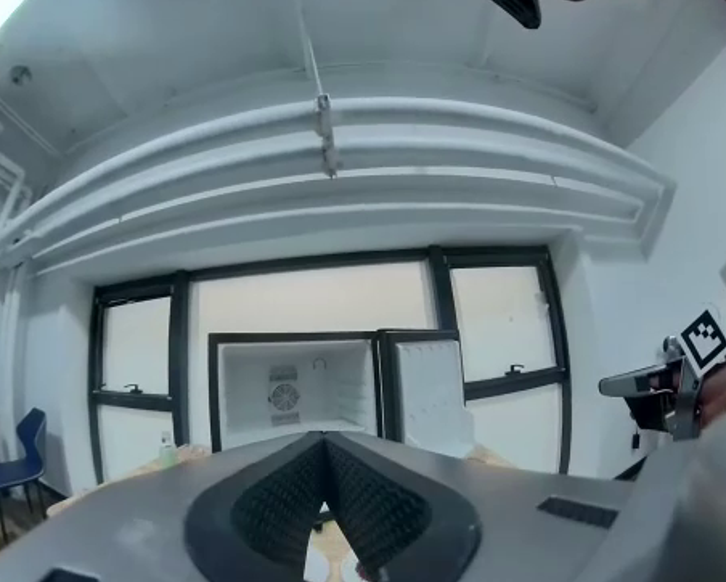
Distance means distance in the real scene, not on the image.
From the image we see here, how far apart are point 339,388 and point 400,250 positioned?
1.044 metres

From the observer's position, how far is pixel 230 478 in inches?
2.23

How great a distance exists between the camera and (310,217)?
1247 mm

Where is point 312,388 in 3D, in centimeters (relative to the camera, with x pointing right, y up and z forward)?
(-15.5, -30.9, 71.8)

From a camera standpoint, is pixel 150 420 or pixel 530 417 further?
pixel 530 417

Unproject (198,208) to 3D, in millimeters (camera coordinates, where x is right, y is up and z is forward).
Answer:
(-896, 489, 1140)

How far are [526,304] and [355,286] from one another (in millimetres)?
1174

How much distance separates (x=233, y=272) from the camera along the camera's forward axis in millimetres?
1427

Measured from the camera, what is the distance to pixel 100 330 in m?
1.206

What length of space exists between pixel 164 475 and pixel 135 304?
2.020 meters

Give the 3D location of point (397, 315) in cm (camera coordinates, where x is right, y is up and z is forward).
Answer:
(21.0, -14.9, 147.4)

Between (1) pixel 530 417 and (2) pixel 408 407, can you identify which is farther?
(1) pixel 530 417

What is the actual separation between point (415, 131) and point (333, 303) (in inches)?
39.12

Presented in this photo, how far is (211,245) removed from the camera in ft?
3.850

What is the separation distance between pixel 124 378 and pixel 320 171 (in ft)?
6.255

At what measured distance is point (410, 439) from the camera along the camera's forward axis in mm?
551

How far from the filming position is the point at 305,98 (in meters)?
0.915

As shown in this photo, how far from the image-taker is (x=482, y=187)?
4.322ft

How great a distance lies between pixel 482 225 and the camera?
1.347 meters

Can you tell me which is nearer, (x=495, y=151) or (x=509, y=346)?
(x=495, y=151)

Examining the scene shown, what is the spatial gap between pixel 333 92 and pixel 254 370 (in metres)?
1.245
